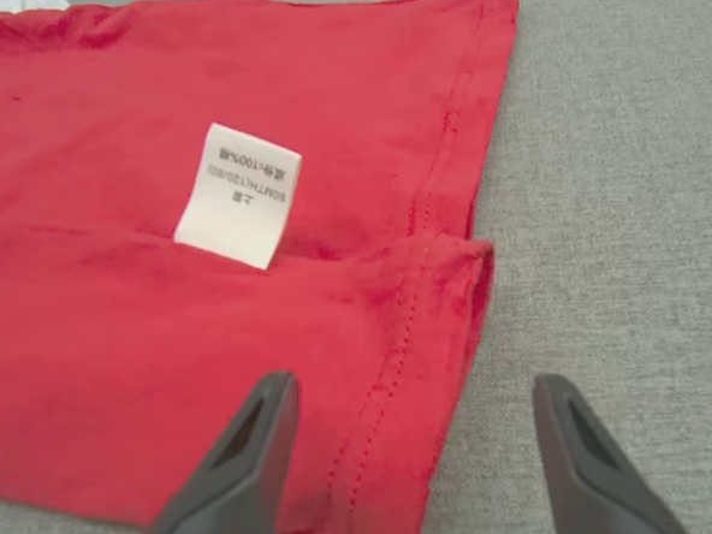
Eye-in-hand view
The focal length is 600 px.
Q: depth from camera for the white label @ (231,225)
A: The white label @ (231,225) sits about 0.160 meters away.
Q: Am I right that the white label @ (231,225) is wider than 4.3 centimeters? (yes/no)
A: No
